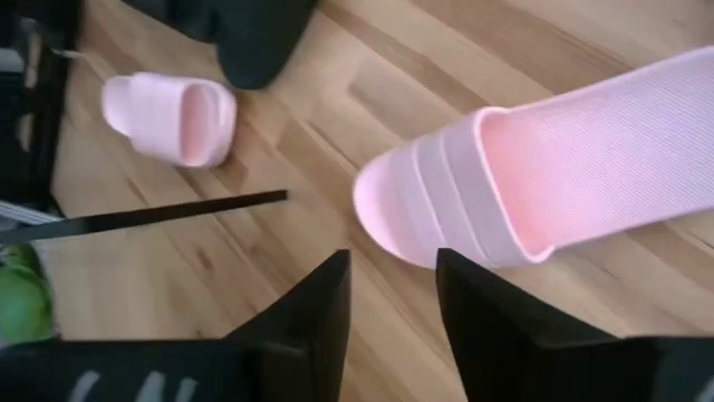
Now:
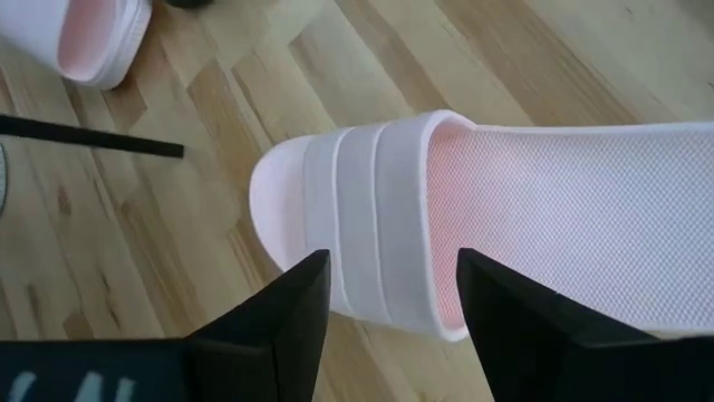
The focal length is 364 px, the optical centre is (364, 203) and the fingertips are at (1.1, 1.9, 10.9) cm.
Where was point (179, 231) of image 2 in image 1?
[302, 255]
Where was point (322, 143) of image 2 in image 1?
[402, 156]
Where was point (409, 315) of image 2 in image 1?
[502, 254]
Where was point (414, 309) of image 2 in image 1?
[504, 250]
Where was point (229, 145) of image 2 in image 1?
[322, 179]
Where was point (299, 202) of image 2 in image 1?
[397, 205]
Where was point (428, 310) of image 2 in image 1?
[515, 247]
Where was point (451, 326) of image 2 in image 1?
[534, 252]
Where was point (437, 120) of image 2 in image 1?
[481, 115]
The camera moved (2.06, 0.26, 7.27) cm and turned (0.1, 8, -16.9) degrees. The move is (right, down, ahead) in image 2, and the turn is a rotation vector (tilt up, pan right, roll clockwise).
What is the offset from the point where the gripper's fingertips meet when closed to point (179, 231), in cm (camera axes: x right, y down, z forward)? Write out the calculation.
Same point in image 1: (302, 255)
Lens distortion: small
Without the rotation = (302, 255) rotated by (-0.1, -8, 16.9) degrees = (236, 229)
Shift in x = 236 − 179 = 57 px
Pixels from centre = 236 − 364 = -128 px
Depth = (focal length × move right − pixels from centre × move ahead) / shift = (364 × 2.06 − (-128) × 7.27) / 57 = (749.84 − (-930.56)) / 57 = 1680.4 / 57 = 29.5 cm
Right of the camera = (x − centre x) × depth / focal length = (179 − 364) × 29.5 / 364 = -15.0 cm
Down from the camera = (y − centre y) × depth / focal length = (231 − 203) × 29.5 / 364 = 2.3 cm
Offset = (right, down, depth) − fingertips = (-15.0, 2.3, 29.5) − (1.1, 1.9, 10.9) = (-16.1, 0.4, 18.6) cm
Between the fingers? no
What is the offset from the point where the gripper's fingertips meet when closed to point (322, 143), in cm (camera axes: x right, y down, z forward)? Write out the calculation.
Same point in image 1: (402, 156)
Lens distortion: small
Without the rotation = (402, 156) rotated by (-0.1, -8, 16.9) degrees = (364, 163)
Shift in x = 364 − 322 = 42 px
Pixels from centre = 364 − 364 = 0 px
Depth = (focal length × move right − pixels from centre × move ahead) / shift = (364 × 2.06 − 0 × 7.27) / 42 = (749.84 − 0) / 42 = 749.84 / 42 = 17.9 cm
Right of the camera = (x − centre x) × depth / focal length = (322 − 364) × 17.9 / 364 = -2.1 cm
Down from the camera = (y − centre y) × depth / focal length = (143 − 203) × 17.9 / 364 = -3.0 cm
Offset = (right, down, depth) − fingertips = (-2.1, -3.0, 17.9) − (1.1, 1.9, 10.9) = (-3.2, -4.9, 7.0) cm
Between the fingers? no
